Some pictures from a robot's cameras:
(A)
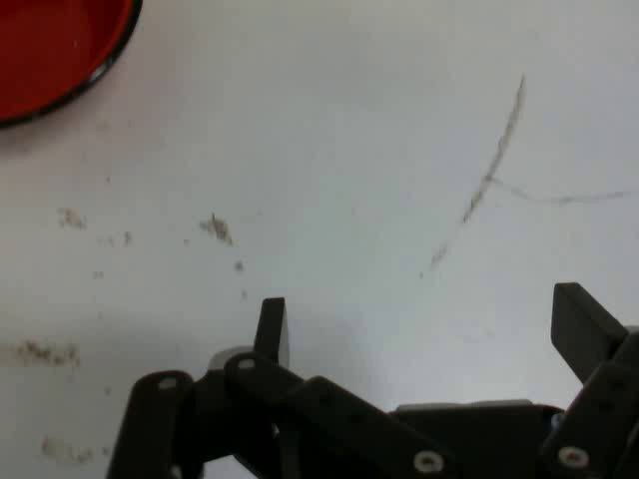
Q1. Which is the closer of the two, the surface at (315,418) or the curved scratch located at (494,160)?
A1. The surface at (315,418)

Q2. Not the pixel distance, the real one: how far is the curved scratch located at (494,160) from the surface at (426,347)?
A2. 12.0 cm

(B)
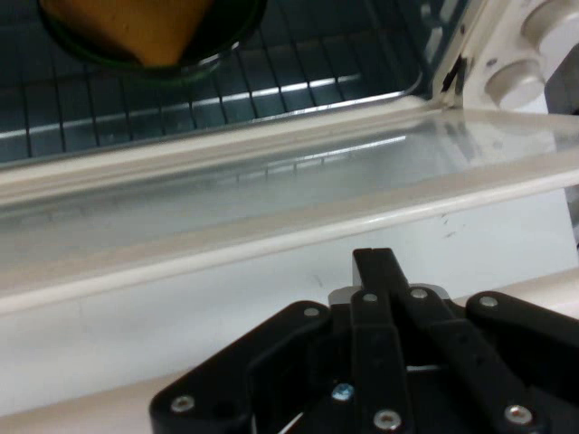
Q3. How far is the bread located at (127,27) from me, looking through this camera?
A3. 36.6 cm

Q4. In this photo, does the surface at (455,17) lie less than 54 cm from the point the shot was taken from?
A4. Yes

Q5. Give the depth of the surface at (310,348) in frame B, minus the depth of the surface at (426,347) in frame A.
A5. -20.7 cm

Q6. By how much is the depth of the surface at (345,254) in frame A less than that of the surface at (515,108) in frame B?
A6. 8.4 cm

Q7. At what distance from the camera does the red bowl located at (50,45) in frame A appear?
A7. 34.0 cm

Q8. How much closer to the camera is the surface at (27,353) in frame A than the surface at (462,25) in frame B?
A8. 6.0 cm

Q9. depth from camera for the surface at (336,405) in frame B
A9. 10.8 cm

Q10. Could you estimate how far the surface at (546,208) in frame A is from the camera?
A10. 36.3 cm

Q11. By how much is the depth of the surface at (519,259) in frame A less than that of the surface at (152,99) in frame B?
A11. 8.2 cm

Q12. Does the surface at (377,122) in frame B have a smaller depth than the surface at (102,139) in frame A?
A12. No

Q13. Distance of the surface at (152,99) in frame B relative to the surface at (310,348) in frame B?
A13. 34.8 cm

